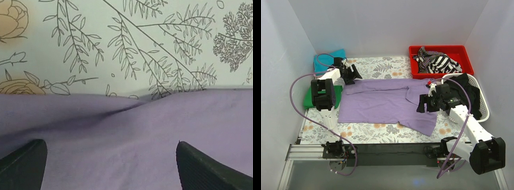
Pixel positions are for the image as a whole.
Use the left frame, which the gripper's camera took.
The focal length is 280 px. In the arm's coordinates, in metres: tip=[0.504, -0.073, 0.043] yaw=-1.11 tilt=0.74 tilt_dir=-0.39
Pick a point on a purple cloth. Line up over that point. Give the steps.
Purple cloth: pixel (117, 174)
Where the gripper would land: (89, 131)
Offset right in the picture ≈ 0.020 m
Offset up in the picture ≈ -0.038 m
Picture right, in the arm's axes = (cos(yaw), sin(yaw)) = (cos(-1.11), sin(-1.11)) = (0.445, -0.896)
Picture up, in the arm's axes = (-sin(yaw), cos(yaw)) = (0.896, 0.445)
Move = offset right · picture right + offset up · picture up = 0.020 · (0.445, -0.896) + (-0.038) · (0.896, 0.445) = (-0.025, -0.035) m
Target = tip + move = (0.504, -0.073) + (-0.025, -0.035) = (0.479, -0.108) m
Distance to move = √((-0.025)² + (-0.035)²) = 0.043 m
Lined up before moving (within 0.02 m)? 0.043 ≥ 0.02, so no
